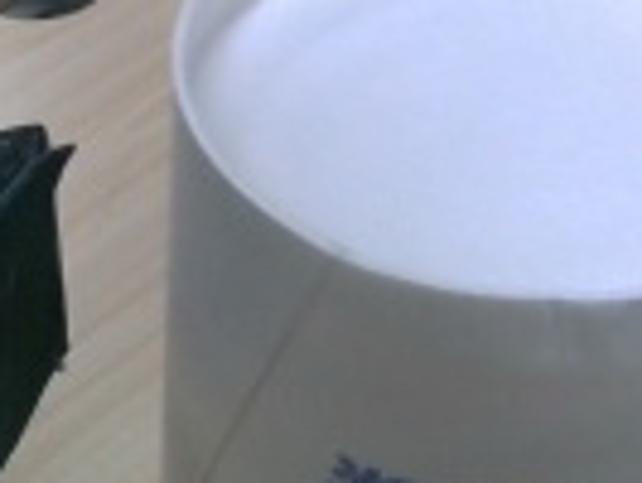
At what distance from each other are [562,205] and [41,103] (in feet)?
1.02

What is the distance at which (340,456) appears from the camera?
0.08m

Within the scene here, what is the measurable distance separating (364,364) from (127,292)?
0.24m

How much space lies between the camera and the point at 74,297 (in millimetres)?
304

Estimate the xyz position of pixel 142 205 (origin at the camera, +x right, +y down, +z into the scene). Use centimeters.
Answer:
(-5.5, -1.2, 33.0)

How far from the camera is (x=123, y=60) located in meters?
0.38

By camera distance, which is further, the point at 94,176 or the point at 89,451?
the point at 94,176

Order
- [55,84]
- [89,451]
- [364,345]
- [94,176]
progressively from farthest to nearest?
[55,84] > [94,176] > [89,451] > [364,345]

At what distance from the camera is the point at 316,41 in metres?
0.09

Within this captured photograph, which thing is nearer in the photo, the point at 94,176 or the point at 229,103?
the point at 229,103

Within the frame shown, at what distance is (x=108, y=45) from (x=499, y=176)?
33.1 cm

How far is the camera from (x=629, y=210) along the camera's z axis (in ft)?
0.25

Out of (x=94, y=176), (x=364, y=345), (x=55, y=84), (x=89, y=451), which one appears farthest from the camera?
(x=55, y=84)

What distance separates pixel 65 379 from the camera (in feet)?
0.93

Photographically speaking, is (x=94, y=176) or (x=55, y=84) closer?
(x=94, y=176)

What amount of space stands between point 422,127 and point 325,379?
0.02 metres

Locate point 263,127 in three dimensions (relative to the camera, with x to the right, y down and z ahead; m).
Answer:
(-0.004, -0.009, 0.080)

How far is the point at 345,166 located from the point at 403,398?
0.02 meters

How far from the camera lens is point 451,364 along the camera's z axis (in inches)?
2.75

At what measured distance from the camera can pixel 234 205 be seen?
0.241ft

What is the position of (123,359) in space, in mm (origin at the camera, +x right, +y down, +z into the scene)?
(-53, 31, 289)

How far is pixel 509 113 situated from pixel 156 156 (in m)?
0.27

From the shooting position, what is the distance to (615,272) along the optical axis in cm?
7.1
